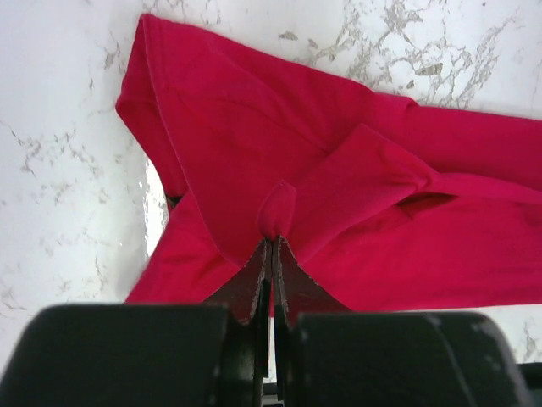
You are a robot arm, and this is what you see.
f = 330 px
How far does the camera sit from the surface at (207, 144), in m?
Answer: The surface at (207, 144) sits about 0.247m away.
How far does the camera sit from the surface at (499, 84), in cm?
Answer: The surface at (499, 84) sits about 29.7cm away.
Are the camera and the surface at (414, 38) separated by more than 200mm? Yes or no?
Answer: yes
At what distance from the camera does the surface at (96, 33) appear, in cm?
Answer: Roughly 22.9cm from the viewpoint.
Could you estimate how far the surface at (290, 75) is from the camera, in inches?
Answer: I'd say 10.0in.
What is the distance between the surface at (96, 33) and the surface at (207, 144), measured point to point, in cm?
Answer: 10.7cm
